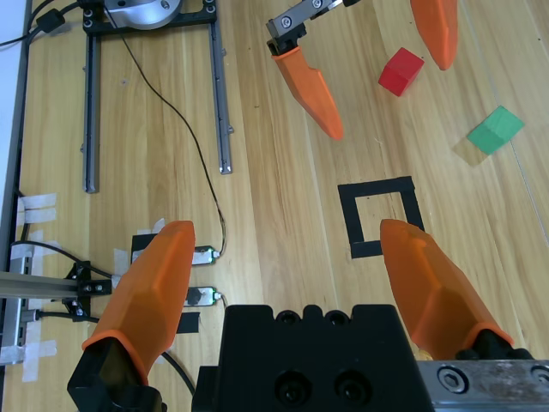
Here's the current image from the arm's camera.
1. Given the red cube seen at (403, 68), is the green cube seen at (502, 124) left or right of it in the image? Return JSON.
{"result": "right"}
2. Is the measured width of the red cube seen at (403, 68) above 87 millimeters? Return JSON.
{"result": false}
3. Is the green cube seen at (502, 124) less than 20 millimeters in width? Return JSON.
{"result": false}
